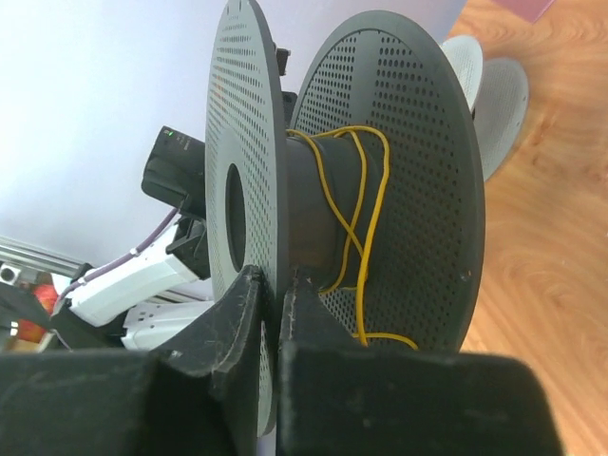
nearer of point <121, 198> and point <244, 338>: point <244, 338>
point <484, 171> depth (m): 0.469
point <233, 381> to point <151, 135> dist (m): 0.750
point <151, 135> range from camera (m): 0.735
point <500, 283> camera range (m): 0.400
